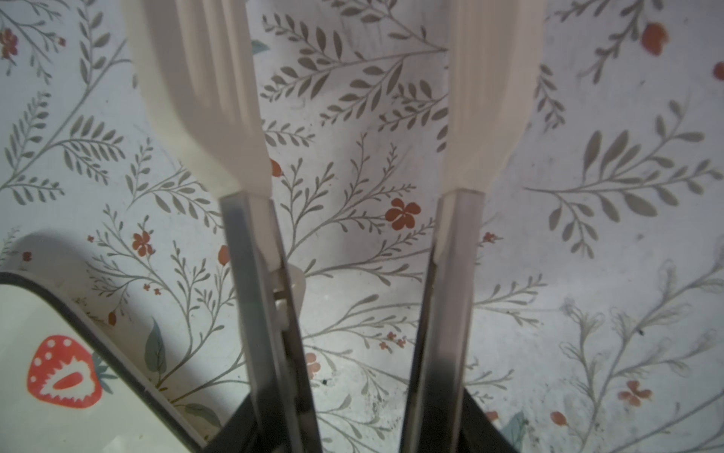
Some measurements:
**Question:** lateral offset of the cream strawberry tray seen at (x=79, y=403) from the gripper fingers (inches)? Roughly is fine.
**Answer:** About 7 in left, I think.

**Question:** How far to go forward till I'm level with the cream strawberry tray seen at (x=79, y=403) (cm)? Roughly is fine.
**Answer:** It's 3 cm.

